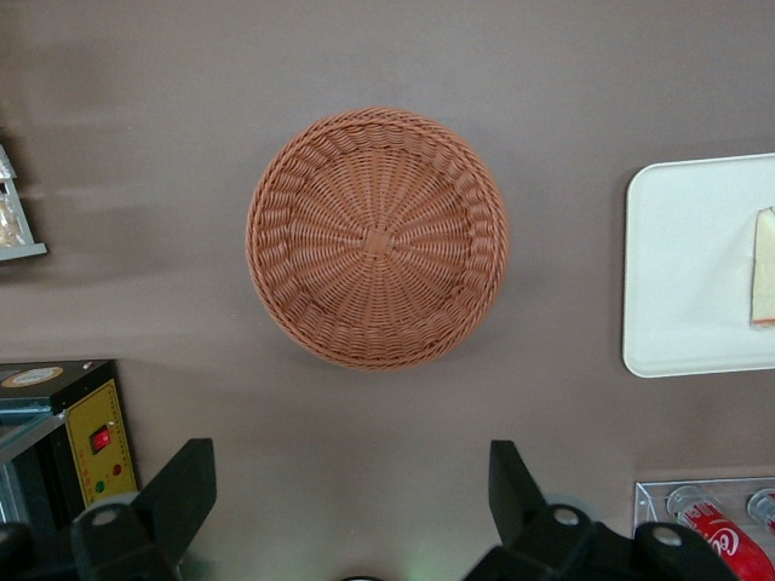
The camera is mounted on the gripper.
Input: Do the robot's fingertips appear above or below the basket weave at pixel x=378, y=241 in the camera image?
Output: Below
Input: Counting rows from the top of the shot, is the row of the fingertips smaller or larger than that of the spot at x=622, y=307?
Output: Larger
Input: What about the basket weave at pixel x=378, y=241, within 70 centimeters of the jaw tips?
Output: Yes
